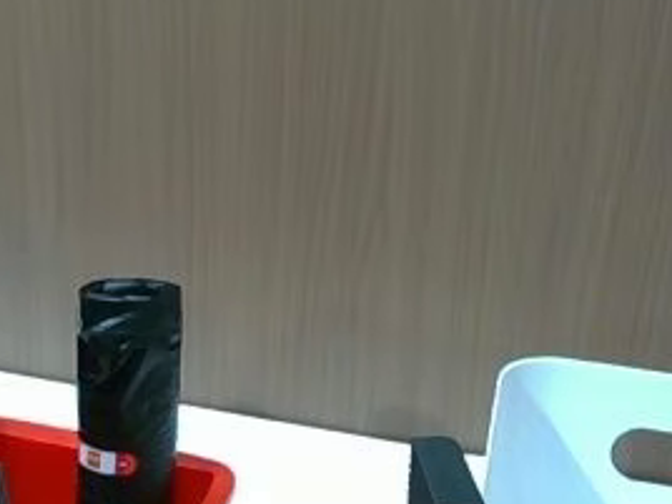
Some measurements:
(1) does the spot at (342,36) exceed 10 inches in distance from the camera
Solution: yes
(2) Give the depth of the spot at (615,73) relative to the camera. No need to be exact. Reply in plain English.
Solution: Roughly 21 inches from the viewpoint.
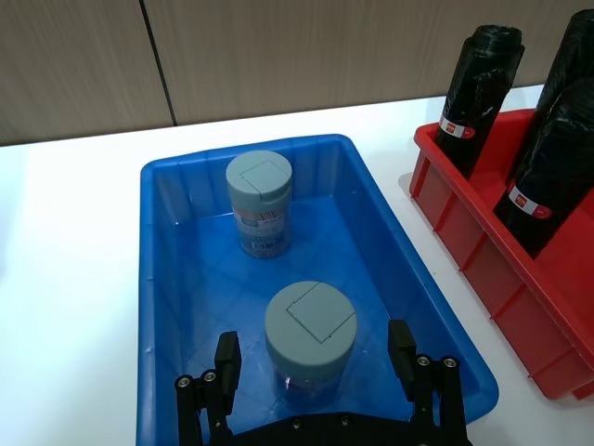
(3) does the spot at (439,45) exceed 8 inches in distance from the camera
Solution: yes
(4) Give the depth of the spot at (72,204) relative to the camera. No need to be exact. Reply in plain English.
Solution: Roughly 14 inches from the viewpoint.
